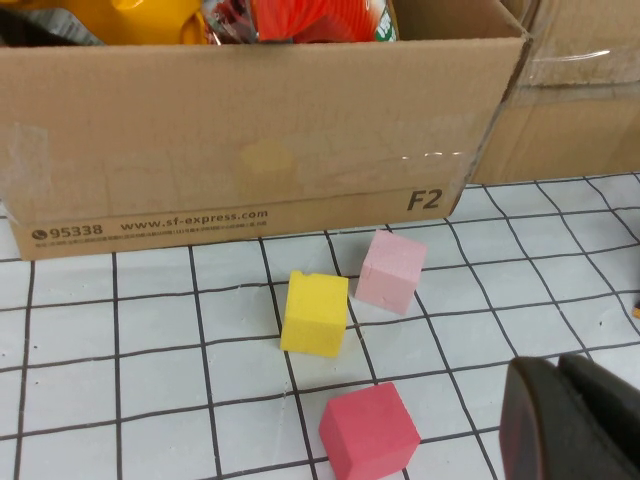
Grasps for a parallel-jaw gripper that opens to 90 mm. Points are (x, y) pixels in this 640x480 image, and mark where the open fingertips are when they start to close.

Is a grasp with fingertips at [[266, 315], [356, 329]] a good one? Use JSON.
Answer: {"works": true}

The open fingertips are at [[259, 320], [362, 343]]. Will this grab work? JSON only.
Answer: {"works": true}

